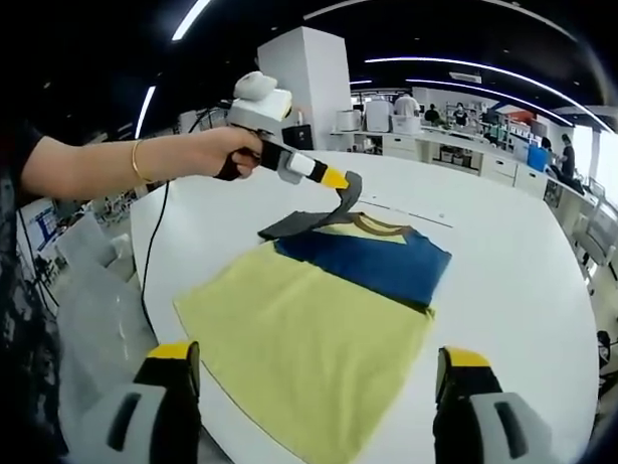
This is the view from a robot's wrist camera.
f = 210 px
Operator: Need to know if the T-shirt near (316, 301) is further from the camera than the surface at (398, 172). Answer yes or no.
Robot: no
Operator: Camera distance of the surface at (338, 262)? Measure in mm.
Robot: roughly 359 millimeters
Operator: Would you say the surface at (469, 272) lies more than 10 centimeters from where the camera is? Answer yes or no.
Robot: yes
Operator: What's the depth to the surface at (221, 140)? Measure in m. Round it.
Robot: roughly 0.20 meters
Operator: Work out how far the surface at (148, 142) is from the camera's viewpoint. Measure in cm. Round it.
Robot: roughly 18 centimeters
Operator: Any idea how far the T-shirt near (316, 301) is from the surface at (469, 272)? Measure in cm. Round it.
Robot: roughly 28 centimeters
